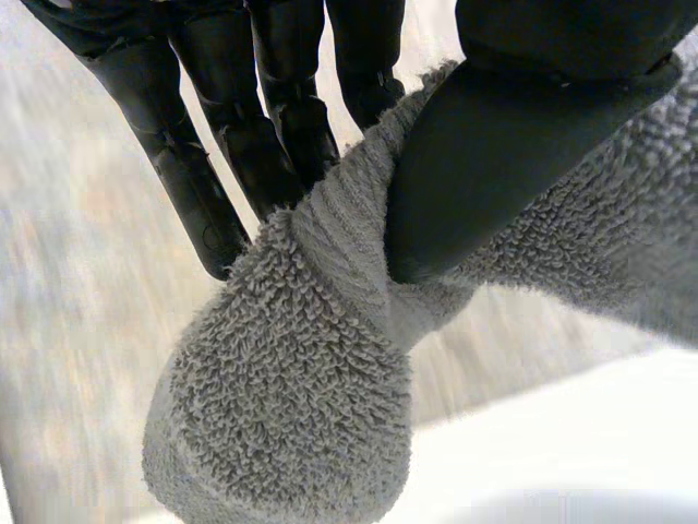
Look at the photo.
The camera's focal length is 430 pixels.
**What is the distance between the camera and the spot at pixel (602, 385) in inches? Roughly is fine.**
I'd say 23 in.

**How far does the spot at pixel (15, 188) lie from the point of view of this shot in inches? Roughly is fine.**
About 21 in from the camera.

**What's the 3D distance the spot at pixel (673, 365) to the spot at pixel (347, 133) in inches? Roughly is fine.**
About 23 in, straight-line.

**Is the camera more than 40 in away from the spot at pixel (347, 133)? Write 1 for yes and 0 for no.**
0

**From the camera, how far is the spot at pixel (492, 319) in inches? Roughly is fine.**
25 in, roughly.

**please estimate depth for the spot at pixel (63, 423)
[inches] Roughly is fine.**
Looks like 21 in.

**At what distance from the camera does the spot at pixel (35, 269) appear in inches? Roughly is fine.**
Estimated at 21 in.

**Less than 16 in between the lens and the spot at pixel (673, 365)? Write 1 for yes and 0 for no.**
0

